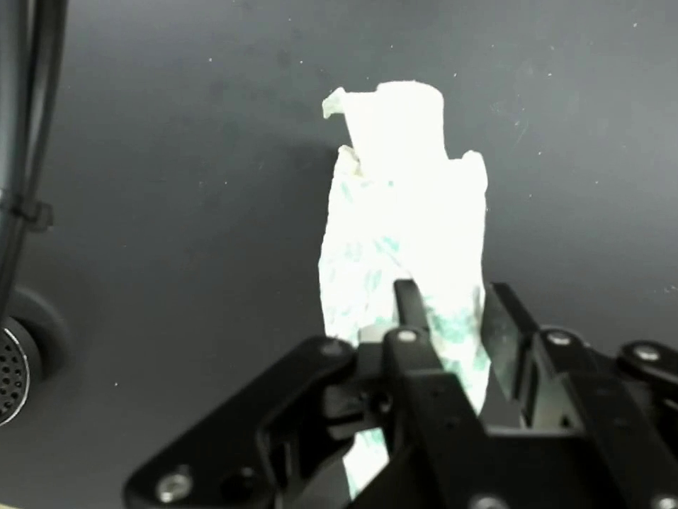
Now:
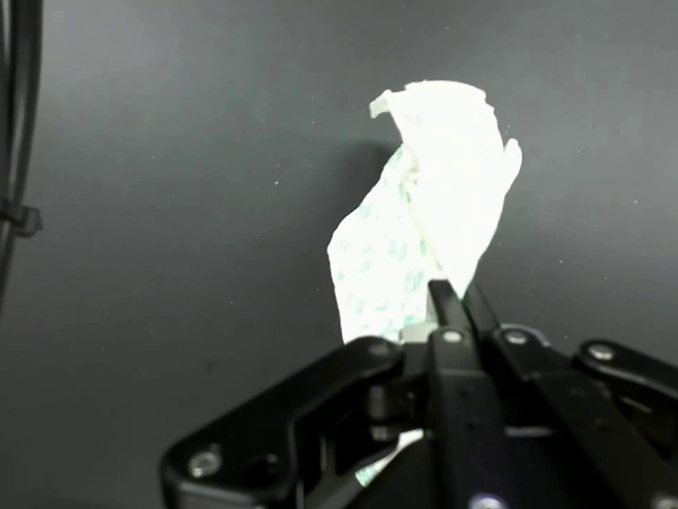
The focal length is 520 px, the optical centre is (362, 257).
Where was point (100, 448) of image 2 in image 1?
[54, 192]
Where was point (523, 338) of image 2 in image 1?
on the gripper
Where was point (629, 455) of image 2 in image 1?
on the gripper
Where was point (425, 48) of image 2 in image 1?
out of view
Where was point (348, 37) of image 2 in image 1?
out of view
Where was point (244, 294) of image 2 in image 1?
[225, 53]
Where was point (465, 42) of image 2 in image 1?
out of view
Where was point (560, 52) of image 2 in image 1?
out of view
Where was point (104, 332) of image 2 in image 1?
[71, 69]
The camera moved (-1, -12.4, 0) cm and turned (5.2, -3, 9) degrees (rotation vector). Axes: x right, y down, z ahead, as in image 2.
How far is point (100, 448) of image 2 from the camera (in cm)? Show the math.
Same point in image 1: (54, 192)
Lens distortion: small
Corrected for the turn = (54, 192) rotated by (-5.2, 3, -9) degrees = (88, 286)
Disparity in y = 286 − 448 = -162 px
Pixels from centre = 286 − 257 = 29 px
Depth = (focal length × move down − pixels from centre × move ahead) ÷ disparity = (520 × (-12.4) − 29 × 0) ÷ (-162) = (-6448 − 0) ÷ (-162) = -6448 ÷ (-162) = 39.8 cm
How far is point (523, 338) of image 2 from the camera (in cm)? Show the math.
Same point in image 1: it moves with the camera, so can't triangulate
Depth by eye ≈ 12.8 cm
